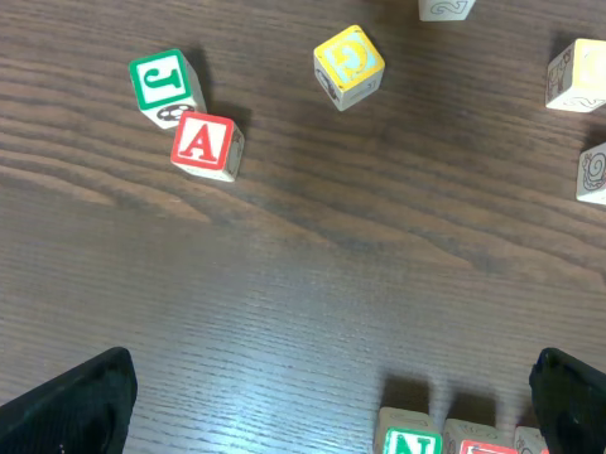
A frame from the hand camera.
Operator: Looking at the gripper camera image, is the red-bordered cube at column 207, row 146 wider than 0.06 m?
Robot: no
Operator: In the wrist camera's frame, what's the left/right, up/down and forward/back translation from the green-R wooden cube at column 163, row 73 to the red-bordered cube at column 207, row 146? A rough figure will do.
Robot: 0.03 m right; 0.04 m down; 0.00 m back
